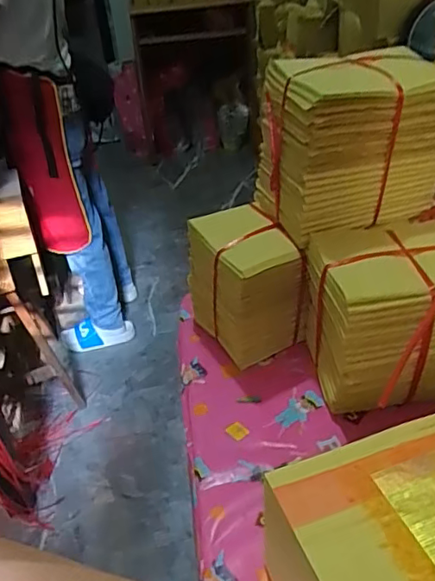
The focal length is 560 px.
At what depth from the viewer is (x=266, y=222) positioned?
62.8 centimetres

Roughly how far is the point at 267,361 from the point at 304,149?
25.4cm

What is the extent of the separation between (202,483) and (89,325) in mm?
1329

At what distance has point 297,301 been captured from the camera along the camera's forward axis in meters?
0.63

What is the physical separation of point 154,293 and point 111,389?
0.46 meters

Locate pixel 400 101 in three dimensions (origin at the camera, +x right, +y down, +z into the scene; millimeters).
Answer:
(171, -176, 529)

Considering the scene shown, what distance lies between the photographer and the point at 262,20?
1818 mm

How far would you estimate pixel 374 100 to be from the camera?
0.52 metres

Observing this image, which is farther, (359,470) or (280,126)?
(280,126)

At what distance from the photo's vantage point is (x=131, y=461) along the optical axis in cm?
149.5

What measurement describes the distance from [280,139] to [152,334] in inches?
52.60

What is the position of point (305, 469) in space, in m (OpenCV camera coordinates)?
(0.063, 0.128, 0.399)

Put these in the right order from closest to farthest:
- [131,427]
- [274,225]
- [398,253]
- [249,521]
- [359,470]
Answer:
1. [359,470]
2. [249,521]
3. [398,253]
4. [274,225]
5. [131,427]

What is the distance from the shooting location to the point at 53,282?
199.4 cm

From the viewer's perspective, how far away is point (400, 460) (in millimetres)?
401

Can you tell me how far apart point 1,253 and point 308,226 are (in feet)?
3.44

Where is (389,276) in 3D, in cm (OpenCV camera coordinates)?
(16.9, -1.3, 55.4)

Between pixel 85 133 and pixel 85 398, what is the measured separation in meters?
0.75

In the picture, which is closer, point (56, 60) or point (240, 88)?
point (56, 60)

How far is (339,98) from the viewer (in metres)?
0.50

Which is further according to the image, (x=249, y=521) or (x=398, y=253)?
(x=398, y=253)

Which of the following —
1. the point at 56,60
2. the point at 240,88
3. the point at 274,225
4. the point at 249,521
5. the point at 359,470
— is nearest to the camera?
the point at 359,470

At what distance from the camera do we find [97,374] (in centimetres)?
176.6
